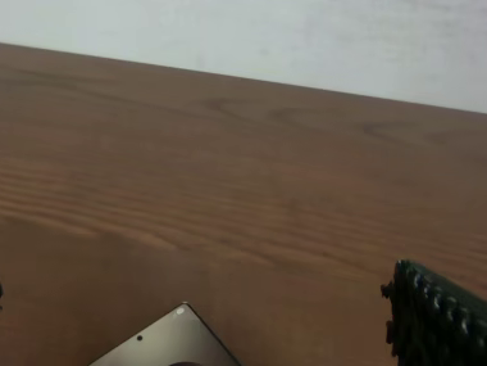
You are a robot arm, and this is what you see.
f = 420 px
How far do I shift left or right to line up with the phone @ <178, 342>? 1.4 cm to the left
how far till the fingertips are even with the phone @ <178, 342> 9.8 cm
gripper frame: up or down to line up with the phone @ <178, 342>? down
